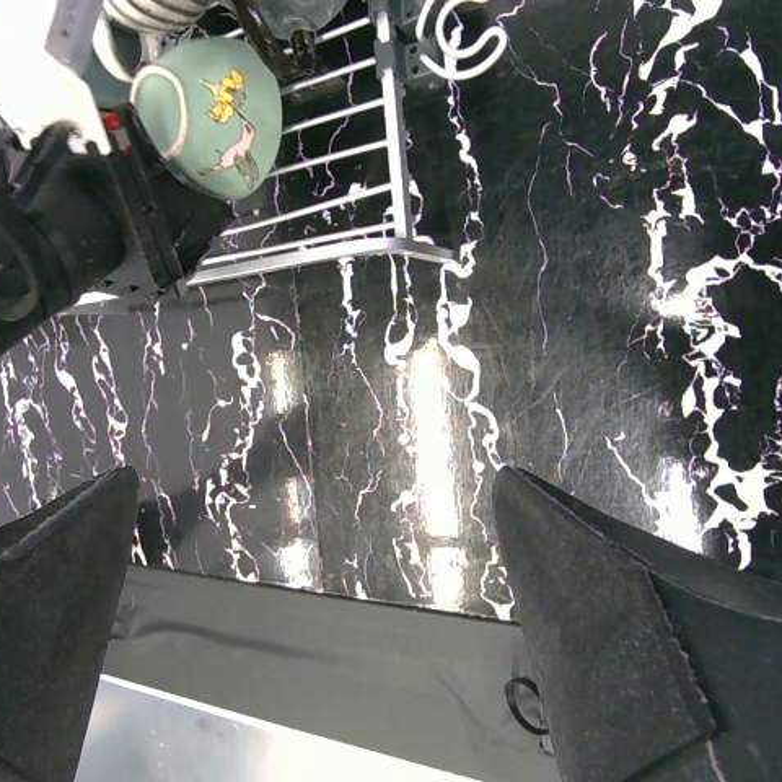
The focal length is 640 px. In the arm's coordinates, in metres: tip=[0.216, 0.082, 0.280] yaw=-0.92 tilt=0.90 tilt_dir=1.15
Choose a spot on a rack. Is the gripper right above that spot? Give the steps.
Rack: at (333, 251)
Going straight down, the gripper lands at: (556, 385)
Gap right in the picture ≈ -0.094 m
Gap up in the picture ≈ 0.075 m
Picture right, in the arm's axes = (cos(yaw), sin(yaw)) = (cos(-0.92), sin(-0.92)) = (0.606, -0.796)
Picture up, in the arm's axes = (-sin(yaw), cos(yaw)) = (0.796, 0.606)
Move = gap right · picture right + gap up · picture up = -0.094 · (0.606, -0.796) + 0.075 · (0.796, 0.606) = (0.003, 0.120) m
Target = tip + move = (0.216, 0.082) + (0.003, 0.120) = (0.219, 0.202) m
Distance to move = √(0.003² + 0.120²) = 0.120 m
Lined up (within 0.02 m)? 0.120 ≥ 0.02, so no
